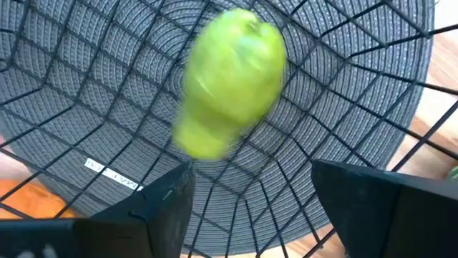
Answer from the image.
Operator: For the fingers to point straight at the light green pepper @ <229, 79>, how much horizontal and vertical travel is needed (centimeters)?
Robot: 1.3 cm to the left; 3.5 cm up
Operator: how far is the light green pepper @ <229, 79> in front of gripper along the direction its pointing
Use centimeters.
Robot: 4.6 cm
